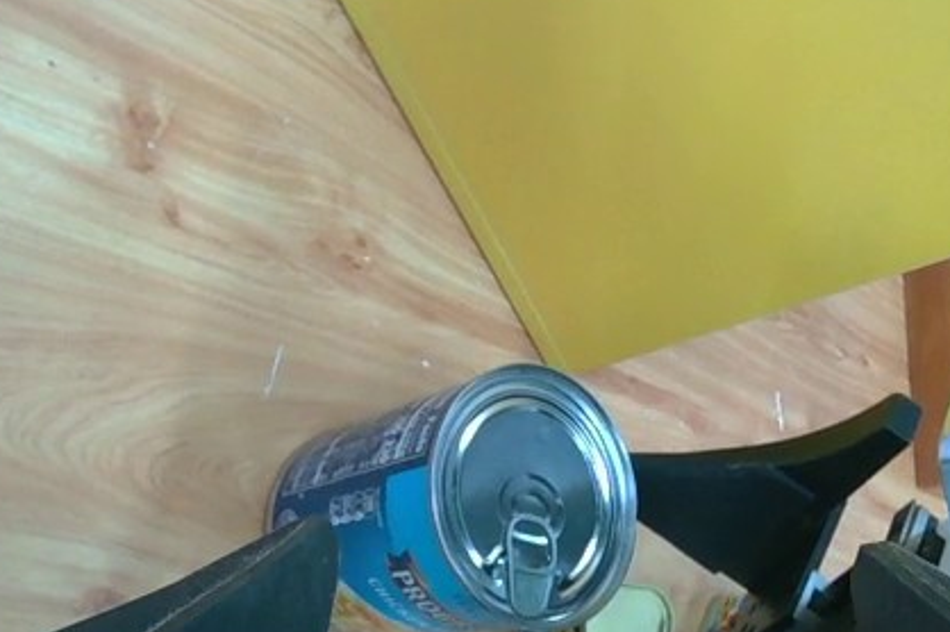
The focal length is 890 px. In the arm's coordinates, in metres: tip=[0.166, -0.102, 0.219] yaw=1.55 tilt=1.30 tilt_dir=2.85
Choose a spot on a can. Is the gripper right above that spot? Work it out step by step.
Can: at (480, 505)
Where the gripper would land: (146, 630)
Gap right in the picture: about 0.050 m
Gap up in the picture: about 0.035 m
Picture right, in the arm's axes = (cos(yaw), sin(yaw)) = (cos(1.55), sin(1.55)) = (0.021, 1.000)
Picture up, in the arm's axes = (-sin(yaw), cos(yaw)) = (-1.000, 0.021)
Move = gap right * picture right + gap up * picture up = 0.050 * (0.021, 1.000) + 0.035 * (-1.000, 0.021) = (-0.034, 0.051) m
Goal = tip + move = (0.166, -0.102) + (-0.034, 0.051) = (0.132, -0.051) m
Distance to move = sqrt((-0.034)^2 + 0.051^2) = 0.061 m
Lined up (within 0.02 m)? 0.061 >= 0.02, so no
